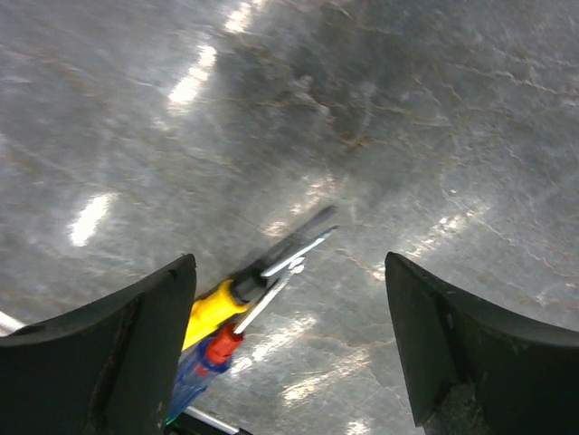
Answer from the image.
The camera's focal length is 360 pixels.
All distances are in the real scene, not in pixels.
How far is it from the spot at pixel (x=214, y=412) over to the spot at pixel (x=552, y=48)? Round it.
12 inches
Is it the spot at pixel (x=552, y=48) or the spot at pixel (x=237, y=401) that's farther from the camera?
The spot at pixel (x=237, y=401)
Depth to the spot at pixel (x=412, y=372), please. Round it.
5 inches
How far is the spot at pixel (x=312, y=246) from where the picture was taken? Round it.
7 inches
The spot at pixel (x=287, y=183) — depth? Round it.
6 inches
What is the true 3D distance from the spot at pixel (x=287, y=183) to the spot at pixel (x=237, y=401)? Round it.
8 inches
